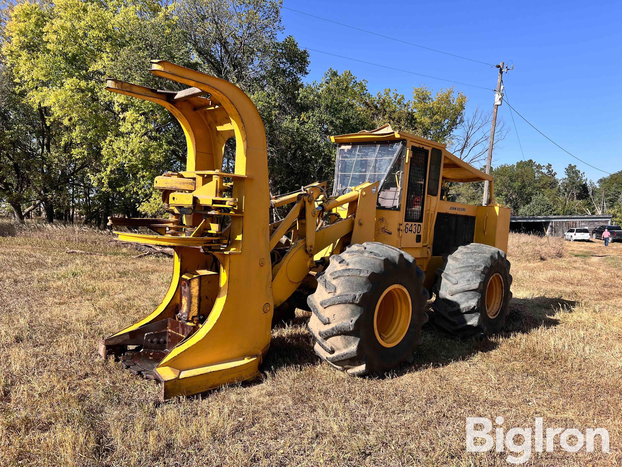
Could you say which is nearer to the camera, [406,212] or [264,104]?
[406,212]

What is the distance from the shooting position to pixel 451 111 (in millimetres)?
29172

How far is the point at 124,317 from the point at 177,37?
13.5m

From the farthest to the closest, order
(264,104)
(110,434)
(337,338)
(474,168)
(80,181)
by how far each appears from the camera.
(80,181)
(264,104)
(474,168)
(337,338)
(110,434)

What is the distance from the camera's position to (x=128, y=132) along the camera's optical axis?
15.1 metres

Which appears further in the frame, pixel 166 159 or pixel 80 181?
pixel 80 181

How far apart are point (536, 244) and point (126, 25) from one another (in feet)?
70.3

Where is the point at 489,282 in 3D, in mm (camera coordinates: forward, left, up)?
(5875, -2559, -697)

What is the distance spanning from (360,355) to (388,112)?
997 inches

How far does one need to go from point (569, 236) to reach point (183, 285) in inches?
1624

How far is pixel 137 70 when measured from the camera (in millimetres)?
14961

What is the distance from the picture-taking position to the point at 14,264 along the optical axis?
9.53 meters

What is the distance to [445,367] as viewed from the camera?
481 cm

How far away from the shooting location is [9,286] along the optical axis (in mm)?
7727

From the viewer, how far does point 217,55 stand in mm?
17266

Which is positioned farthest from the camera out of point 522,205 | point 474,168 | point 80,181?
point 522,205

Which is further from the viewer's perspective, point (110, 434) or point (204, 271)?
point (204, 271)

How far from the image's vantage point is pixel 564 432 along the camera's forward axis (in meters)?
3.49

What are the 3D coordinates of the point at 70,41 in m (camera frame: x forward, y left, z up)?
(17.69, 10.41, 8.31)

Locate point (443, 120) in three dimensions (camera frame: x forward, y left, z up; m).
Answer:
(29.30, -9.48, 8.09)

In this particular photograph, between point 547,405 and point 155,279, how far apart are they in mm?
7958

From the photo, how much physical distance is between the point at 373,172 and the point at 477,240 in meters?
3.29

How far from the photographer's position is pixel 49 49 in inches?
724
